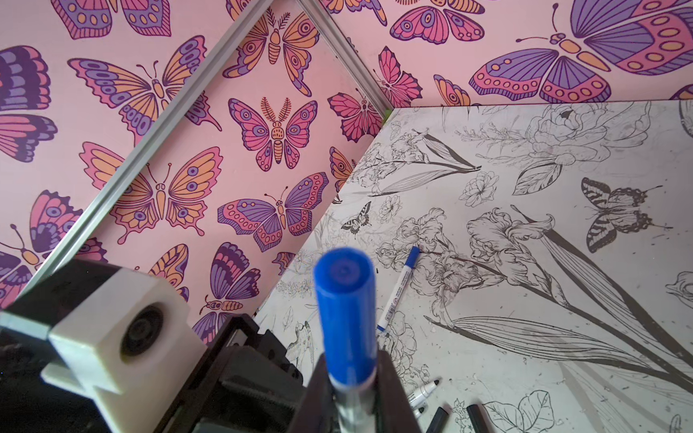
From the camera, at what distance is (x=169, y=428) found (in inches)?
5.29

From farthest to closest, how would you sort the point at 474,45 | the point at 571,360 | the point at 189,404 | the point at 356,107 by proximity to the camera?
1. the point at 356,107
2. the point at 474,45
3. the point at 571,360
4. the point at 189,404

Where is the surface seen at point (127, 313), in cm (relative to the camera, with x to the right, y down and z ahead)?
(-7.7, 3.2, 9.7)

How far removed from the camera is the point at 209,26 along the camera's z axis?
0.56 meters

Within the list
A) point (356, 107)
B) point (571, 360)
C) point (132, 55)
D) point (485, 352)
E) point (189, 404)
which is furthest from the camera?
point (356, 107)

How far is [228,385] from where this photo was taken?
0.464ft

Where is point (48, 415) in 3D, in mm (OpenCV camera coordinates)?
(-153, 96, 143)

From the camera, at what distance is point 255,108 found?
638mm

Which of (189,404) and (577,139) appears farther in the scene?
(577,139)

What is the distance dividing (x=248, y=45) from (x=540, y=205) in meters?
0.63

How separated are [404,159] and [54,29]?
0.66 meters

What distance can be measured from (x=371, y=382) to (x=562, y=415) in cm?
30.0

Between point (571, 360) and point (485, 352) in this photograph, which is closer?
point (571, 360)

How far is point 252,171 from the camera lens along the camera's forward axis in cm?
67.1

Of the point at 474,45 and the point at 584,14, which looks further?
the point at 474,45

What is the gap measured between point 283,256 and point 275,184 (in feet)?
0.64

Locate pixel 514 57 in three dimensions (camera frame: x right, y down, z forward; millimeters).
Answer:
(267, -237, 422)

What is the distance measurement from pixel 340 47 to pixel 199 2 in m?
0.31

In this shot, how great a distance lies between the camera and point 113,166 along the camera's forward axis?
545 millimetres

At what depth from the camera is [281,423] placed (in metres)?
0.15

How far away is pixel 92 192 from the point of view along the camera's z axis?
0.54 m

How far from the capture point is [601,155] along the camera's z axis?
33.9 cm

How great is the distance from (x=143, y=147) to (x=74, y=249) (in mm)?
223
